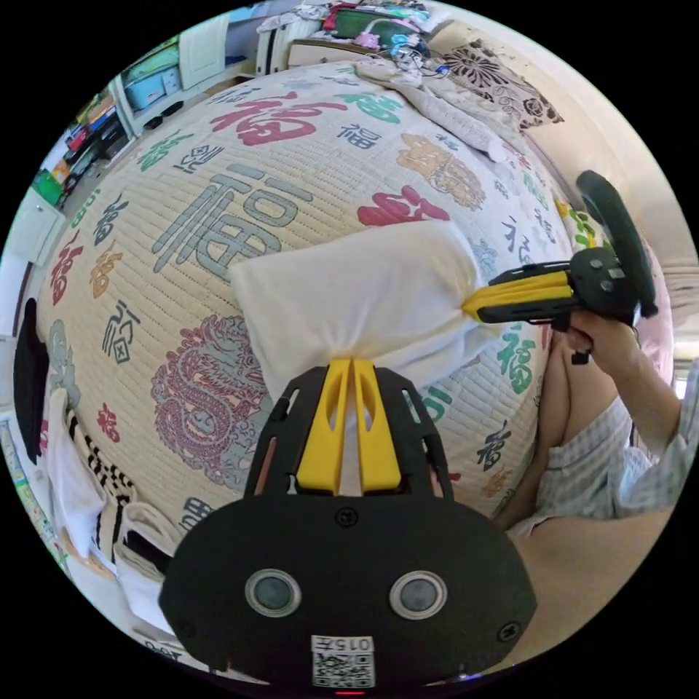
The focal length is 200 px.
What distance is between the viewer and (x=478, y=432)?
270 millimetres

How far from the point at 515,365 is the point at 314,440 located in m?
0.37

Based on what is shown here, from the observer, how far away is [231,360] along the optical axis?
184 millimetres

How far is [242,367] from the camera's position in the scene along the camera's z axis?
0.19 m

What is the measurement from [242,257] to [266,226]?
47 mm

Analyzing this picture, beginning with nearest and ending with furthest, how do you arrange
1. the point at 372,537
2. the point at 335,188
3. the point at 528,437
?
1. the point at 372,537
2. the point at 335,188
3. the point at 528,437

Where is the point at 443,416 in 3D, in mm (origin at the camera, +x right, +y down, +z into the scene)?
(121, 81, 252)

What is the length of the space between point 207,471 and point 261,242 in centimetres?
26.8

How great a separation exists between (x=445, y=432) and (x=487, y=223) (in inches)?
14.90

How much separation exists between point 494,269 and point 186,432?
0.49 m

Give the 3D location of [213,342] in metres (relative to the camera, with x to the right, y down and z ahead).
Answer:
(-0.143, -0.014, 0.180)

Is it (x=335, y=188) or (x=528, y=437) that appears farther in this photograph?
(x=528, y=437)

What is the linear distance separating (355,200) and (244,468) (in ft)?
1.15

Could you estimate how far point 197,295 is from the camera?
0.573ft

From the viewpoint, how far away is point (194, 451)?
0.17 m

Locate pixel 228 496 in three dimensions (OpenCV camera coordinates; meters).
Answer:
(-0.150, 0.169, 0.182)

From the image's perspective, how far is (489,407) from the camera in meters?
0.27

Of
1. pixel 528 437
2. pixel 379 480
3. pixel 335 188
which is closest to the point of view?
pixel 379 480

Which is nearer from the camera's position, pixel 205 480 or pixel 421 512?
pixel 421 512

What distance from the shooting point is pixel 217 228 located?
0.18 metres

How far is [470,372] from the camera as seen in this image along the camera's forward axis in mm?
258

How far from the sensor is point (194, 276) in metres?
0.17

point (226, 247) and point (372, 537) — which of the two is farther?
point (226, 247)
